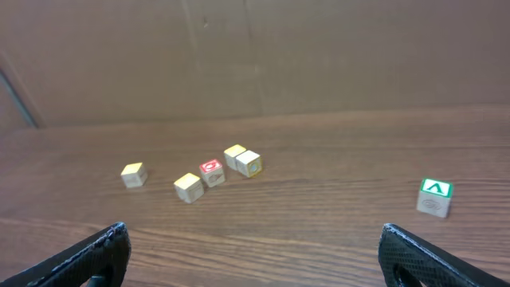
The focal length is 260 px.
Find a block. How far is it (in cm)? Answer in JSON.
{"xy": [436, 190], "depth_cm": 29.1}
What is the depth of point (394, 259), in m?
0.084
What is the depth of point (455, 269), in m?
0.061
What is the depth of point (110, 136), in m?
0.697
